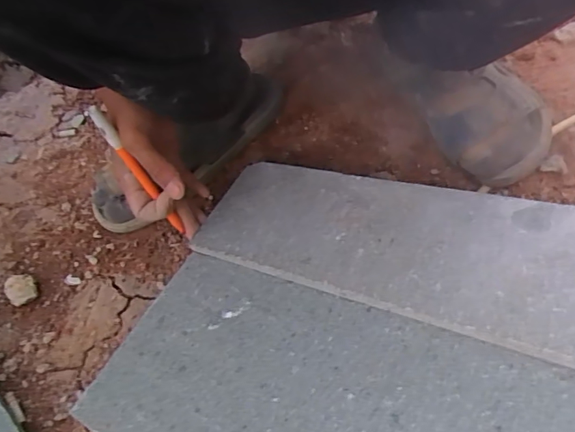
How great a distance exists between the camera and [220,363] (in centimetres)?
38.5

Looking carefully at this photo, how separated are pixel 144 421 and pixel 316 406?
138mm

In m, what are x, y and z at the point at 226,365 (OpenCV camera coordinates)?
(-0.048, 0.117, 0.382)

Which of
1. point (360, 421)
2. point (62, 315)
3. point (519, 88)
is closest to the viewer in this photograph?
point (360, 421)

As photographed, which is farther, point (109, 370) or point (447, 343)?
point (109, 370)

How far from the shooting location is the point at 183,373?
0.391 meters

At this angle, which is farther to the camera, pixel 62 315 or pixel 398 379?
pixel 62 315

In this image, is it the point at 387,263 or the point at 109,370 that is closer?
the point at 387,263

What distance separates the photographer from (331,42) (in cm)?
67.2

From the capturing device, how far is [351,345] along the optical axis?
355 millimetres

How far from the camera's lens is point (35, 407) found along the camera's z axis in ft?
1.379

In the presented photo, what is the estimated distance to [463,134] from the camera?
1.646ft

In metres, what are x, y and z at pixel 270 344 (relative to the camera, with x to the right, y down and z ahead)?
(-0.013, 0.100, 0.379)

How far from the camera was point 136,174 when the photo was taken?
420 millimetres

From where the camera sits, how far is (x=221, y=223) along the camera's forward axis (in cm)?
48.4

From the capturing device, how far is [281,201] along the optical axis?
47.1 cm

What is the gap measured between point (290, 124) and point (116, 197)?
22.1cm

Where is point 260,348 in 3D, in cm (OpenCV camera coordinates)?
(-2.1, 10.4, 38.0)

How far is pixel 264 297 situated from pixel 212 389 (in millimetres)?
86

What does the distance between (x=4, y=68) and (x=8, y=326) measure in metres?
0.995

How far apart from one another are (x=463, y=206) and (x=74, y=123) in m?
0.494

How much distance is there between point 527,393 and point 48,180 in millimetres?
542

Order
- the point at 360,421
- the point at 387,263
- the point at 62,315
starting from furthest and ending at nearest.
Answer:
the point at 62,315 → the point at 387,263 → the point at 360,421
